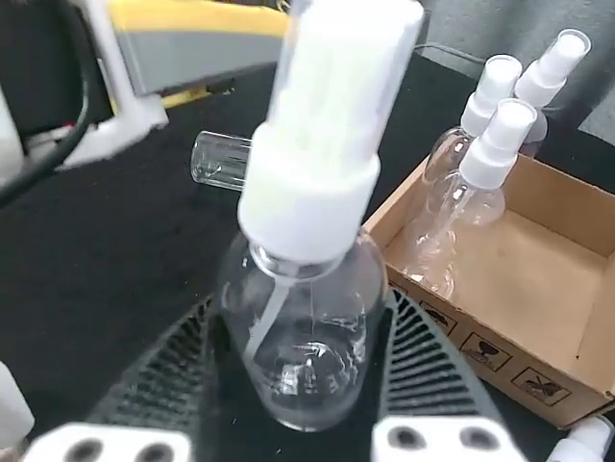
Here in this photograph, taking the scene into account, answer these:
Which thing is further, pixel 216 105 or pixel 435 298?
pixel 216 105

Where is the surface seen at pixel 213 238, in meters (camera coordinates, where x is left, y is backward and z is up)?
(0.063, -0.310, -0.009)

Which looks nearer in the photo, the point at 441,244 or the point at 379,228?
the point at 379,228

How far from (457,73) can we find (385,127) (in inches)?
4.97

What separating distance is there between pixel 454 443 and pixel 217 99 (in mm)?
379

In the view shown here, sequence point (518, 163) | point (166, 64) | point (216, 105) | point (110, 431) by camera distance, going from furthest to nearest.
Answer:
point (216, 105) → point (518, 163) → point (166, 64) → point (110, 431)

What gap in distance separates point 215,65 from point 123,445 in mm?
104

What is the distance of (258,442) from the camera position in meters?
0.230

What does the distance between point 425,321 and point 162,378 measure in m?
0.062

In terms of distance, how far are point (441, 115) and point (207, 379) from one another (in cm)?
37.5

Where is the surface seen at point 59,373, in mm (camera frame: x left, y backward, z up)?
(137, -247, -84)

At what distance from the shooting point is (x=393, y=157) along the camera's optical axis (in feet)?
1.215

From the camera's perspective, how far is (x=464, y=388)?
0.087m

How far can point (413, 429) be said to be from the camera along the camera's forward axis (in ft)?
0.249

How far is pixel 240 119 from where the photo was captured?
15.32 inches

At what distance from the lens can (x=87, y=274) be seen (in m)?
0.287

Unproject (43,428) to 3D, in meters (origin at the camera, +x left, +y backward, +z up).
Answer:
(0.136, -0.229, -0.107)

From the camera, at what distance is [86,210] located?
1.047ft

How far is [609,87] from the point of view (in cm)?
52.8

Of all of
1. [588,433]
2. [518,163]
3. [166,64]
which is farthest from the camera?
[518,163]

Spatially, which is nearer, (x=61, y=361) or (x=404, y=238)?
(x=61, y=361)

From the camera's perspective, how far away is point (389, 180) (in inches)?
13.90

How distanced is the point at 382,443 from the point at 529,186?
30.2 centimetres
